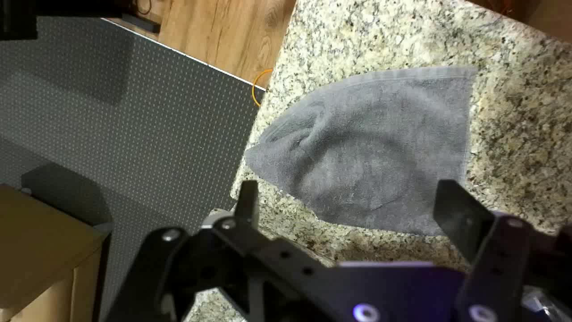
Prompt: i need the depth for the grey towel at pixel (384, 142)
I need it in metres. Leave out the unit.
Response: 0.567

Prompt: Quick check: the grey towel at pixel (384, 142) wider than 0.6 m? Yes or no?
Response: No

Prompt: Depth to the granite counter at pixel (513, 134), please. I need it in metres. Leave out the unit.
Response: 0.539

